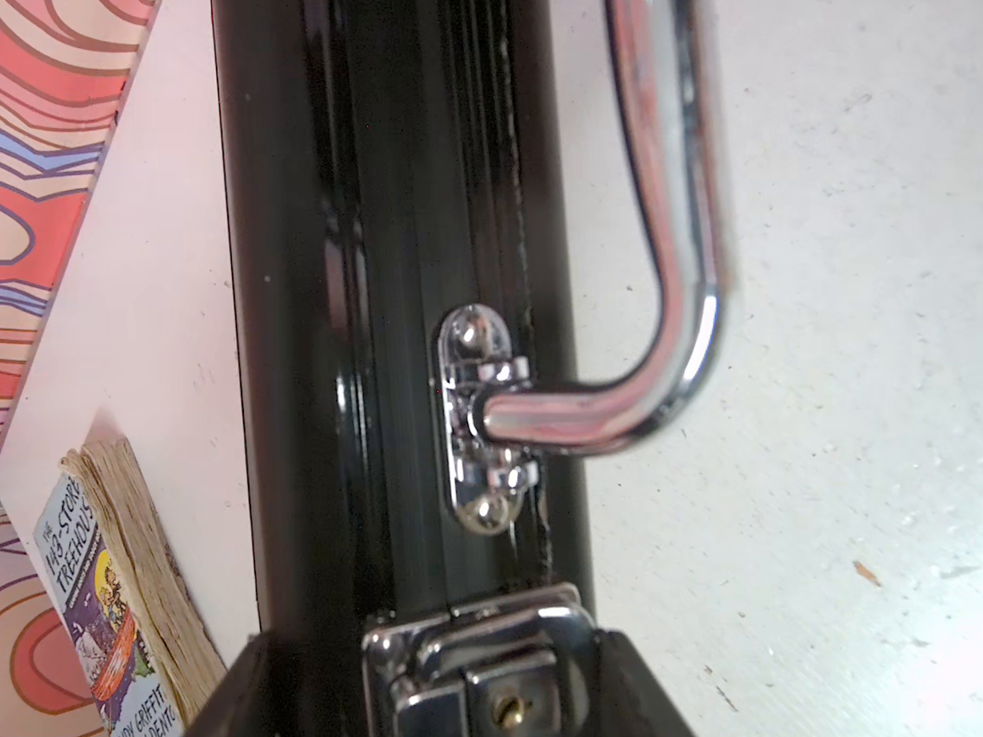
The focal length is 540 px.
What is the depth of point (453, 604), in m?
0.083
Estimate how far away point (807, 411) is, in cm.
19.4
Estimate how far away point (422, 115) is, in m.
0.083
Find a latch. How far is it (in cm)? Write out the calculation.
Pixel: (480, 675)
Endpoints: (368, 724), (596, 677)
Apparent size = √((596 - 368)² + (724 - 677)²) = 233 px
Physical size ≈ 3.5 cm
Distance = focal length · physical size / apparent size = 540 · 3.5 / 233 = 8.1 cm
